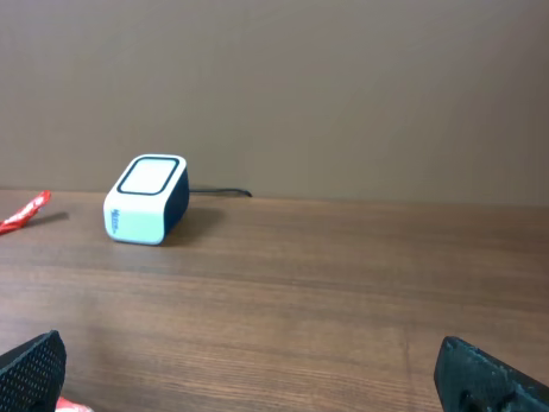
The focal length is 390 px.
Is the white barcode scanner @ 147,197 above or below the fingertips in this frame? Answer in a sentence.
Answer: In the frame, the white barcode scanner @ 147,197 is above the fingertips.
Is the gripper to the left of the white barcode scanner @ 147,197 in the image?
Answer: No
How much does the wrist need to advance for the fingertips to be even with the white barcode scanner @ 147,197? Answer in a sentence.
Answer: Measured along the approach axis, the fingertips are short of the white barcode scanner @ 147,197 by 0.391 metres.
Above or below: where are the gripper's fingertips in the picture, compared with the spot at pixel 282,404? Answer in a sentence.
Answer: The gripper's fingertips appear above the spot at pixel 282,404 in the picture.
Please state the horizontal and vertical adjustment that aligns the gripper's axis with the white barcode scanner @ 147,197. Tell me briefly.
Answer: You'd move 0.136 metres left and 0.120 metres down.
